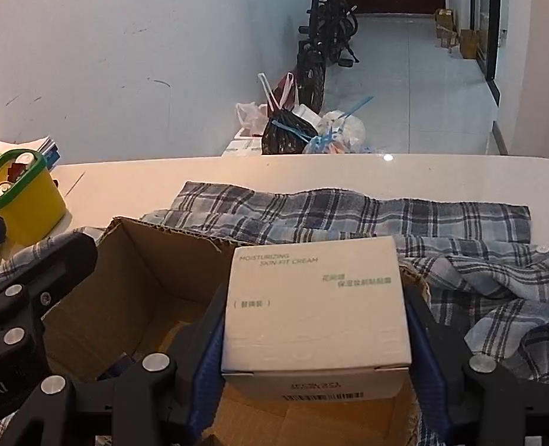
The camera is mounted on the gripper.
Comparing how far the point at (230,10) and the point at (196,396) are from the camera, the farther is the point at (230,10).
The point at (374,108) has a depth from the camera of 1.92 m.
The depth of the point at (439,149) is 1.56 m.
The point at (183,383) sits 0.07 m from the camera.
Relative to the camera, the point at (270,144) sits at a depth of 1.42 m.
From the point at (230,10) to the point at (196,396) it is 1.72 m.
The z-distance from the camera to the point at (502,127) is 1.38 m.
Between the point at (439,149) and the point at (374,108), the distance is 0.52 m.
